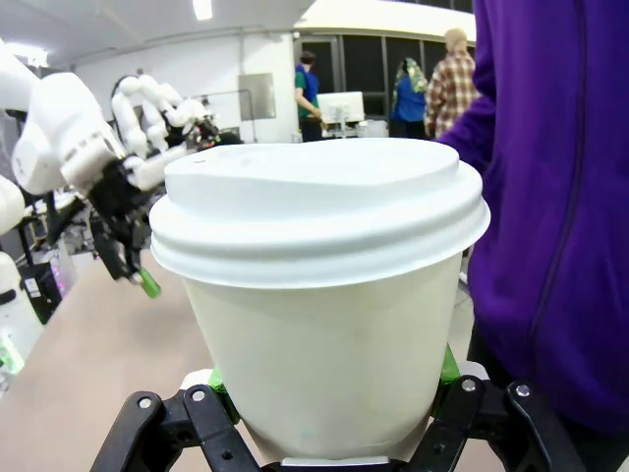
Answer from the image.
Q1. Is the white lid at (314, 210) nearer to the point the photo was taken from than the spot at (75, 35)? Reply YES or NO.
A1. YES

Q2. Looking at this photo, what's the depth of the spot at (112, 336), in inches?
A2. 19 in

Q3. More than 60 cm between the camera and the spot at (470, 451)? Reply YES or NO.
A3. NO

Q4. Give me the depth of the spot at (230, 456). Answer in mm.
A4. 76 mm

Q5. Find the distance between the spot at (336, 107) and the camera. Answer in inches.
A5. 186 in

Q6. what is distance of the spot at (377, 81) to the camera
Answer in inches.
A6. 240 in

